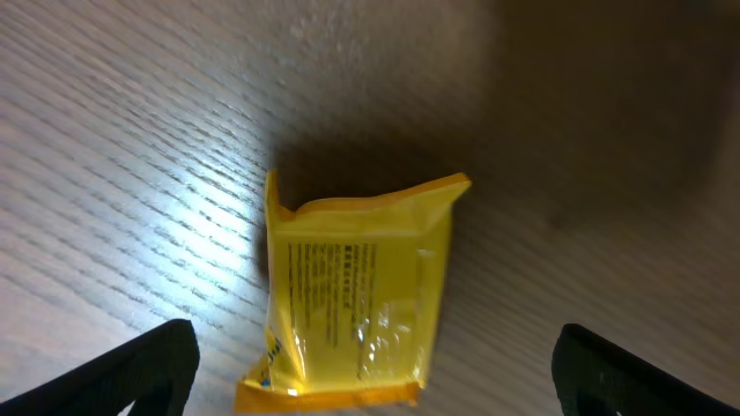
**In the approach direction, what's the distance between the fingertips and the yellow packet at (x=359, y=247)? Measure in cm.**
The yellow packet at (x=359, y=247) is 1.0 centimetres ahead.

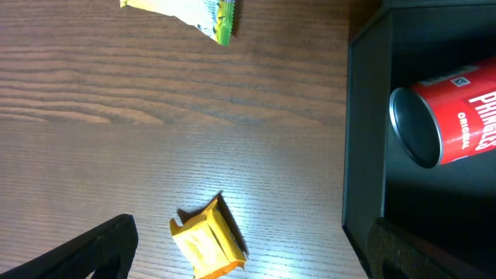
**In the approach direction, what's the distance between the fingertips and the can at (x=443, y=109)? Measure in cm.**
The can at (x=443, y=109) is 8.9 centimetres ahead.

